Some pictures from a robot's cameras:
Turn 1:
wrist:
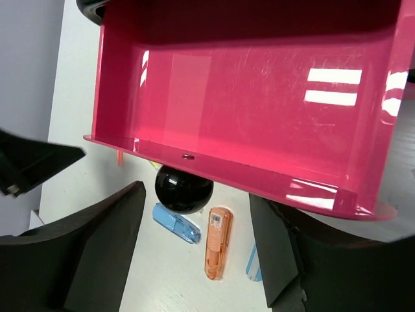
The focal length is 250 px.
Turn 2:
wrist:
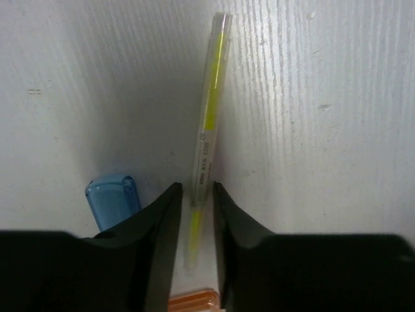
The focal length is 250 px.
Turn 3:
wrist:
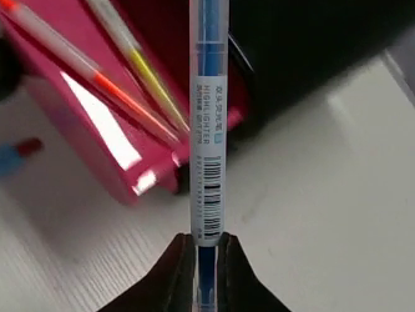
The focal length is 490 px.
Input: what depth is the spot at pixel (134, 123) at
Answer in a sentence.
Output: From the look of it, the spot at pixel (134, 123) is 25.2 cm from the camera.
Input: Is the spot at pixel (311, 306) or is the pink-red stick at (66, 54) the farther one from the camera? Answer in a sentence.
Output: Of the spot at pixel (311, 306) and the pink-red stick at (66, 54), the more remote from the camera is the spot at pixel (311, 306).
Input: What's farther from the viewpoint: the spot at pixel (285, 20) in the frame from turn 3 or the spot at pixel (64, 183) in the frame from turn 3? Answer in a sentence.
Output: Checking the spot at pixel (285, 20) in the frame from turn 3 against the spot at pixel (64, 183) in the frame from turn 3, the farther from the camera turns out to be the spot at pixel (64, 183) in the frame from turn 3.
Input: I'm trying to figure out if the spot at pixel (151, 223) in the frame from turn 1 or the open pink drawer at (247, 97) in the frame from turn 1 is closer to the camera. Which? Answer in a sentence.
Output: In the depth comparison of the spot at pixel (151, 223) in the frame from turn 1 and the open pink drawer at (247, 97) in the frame from turn 1, the closer one is the open pink drawer at (247, 97) in the frame from turn 1.
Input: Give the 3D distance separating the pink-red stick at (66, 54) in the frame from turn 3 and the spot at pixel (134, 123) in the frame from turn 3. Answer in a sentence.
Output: A string stretched from the pink-red stick at (66, 54) in the frame from turn 3 to the spot at pixel (134, 123) in the frame from turn 3 would measure 4.6 cm.
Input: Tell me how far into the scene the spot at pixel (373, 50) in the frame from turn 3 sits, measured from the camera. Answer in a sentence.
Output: The distance between the camera and the spot at pixel (373, 50) in the frame from turn 3 comes out to 27.3 cm.
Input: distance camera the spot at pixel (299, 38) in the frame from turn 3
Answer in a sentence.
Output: The camera is separated from the spot at pixel (299, 38) in the frame from turn 3 by 24.2 cm.
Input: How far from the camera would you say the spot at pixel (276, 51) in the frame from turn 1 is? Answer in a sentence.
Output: From where the picture was taken, the spot at pixel (276, 51) in the frame from turn 1 is about 11.9 cm away.
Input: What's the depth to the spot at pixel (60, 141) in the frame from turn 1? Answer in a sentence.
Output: The z-distance from the camera to the spot at pixel (60, 141) in the frame from turn 1 is 63.5 cm.
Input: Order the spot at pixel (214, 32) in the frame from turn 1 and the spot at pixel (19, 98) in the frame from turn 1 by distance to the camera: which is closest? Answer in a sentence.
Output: The nearer to the camera, of the spot at pixel (214, 32) in the frame from turn 1 and the spot at pixel (19, 98) in the frame from turn 1, is the spot at pixel (214, 32) in the frame from turn 1.
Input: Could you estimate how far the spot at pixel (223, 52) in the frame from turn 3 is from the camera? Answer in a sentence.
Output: The estimated depth of the spot at pixel (223, 52) in the frame from turn 3 from the camera is 13.3 cm.
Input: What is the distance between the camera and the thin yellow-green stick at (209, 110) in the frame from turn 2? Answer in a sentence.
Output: The thin yellow-green stick at (209, 110) in the frame from turn 2 sits 13.2 cm from the camera.
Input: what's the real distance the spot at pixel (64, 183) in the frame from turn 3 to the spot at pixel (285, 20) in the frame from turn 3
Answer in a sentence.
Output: Measured point to point, the spot at pixel (64, 183) in the frame from turn 3 and the spot at pixel (285, 20) in the frame from turn 3 are 20.8 cm apart.
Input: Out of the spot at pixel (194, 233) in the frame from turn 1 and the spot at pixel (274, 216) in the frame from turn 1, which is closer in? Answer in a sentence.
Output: When the spot at pixel (194, 233) in the frame from turn 1 and the spot at pixel (274, 216) in the frame from turn 1 are compared by distance to the camera, the closer is the spot at pixel (274, 216) in the frame from turn 1.
